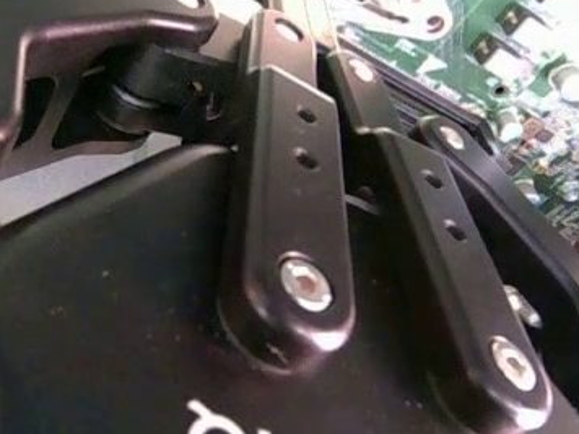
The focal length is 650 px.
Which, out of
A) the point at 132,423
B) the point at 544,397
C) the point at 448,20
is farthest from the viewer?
the point at 448,20

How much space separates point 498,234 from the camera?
12.2 centimetres

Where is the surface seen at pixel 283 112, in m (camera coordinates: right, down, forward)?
(-0.001, -0.016, 0.102)

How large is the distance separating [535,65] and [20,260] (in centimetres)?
16.6

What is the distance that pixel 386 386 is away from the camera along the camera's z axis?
0.080m

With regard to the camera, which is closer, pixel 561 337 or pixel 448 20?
pixel 561 337

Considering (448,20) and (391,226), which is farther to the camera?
(448,20)

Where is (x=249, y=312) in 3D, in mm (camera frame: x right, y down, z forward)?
(-5, 11, 72)

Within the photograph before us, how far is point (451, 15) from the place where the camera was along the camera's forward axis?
17.9 cm

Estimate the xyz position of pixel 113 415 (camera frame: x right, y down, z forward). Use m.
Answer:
(-0.017, 0.019, 0.060)

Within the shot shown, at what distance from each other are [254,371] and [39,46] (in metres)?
0.057

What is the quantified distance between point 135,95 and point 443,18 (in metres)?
0.095

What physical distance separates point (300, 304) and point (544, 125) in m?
0.155

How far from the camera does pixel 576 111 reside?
0.202m

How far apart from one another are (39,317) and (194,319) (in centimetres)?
1.8

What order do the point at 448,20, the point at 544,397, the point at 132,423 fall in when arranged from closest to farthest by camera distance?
the point at 132,423 < the point at 544,397 < the point at 448,20

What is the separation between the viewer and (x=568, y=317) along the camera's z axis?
112 mm

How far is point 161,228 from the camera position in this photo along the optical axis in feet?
0.260

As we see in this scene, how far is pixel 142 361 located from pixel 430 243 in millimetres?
47

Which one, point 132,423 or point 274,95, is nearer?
point 132,423

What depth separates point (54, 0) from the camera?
0.097 m

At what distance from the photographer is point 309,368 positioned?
0.076 metres

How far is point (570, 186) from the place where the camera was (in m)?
0.220
